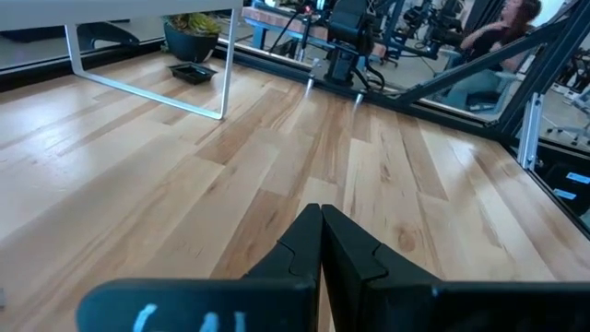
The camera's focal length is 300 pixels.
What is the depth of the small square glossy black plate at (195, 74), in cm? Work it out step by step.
True size ≈ 7.2 cm
Edges: (172, 66), (209, 79)
Size in pixels = √((209 − 172)² + (79 − 66)²) = 39 px
Depth = focal length × true size / size in pixels = 300 × 7.2 / 39 = 55.4 cm
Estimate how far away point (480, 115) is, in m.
0.688
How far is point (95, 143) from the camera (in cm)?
31.5
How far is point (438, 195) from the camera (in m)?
0.390
